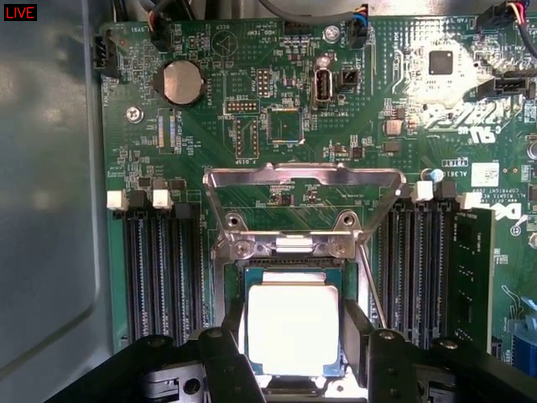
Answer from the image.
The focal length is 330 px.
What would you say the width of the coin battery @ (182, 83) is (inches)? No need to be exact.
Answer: Around 1 in
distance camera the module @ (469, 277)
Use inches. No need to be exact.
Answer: Around 6 in
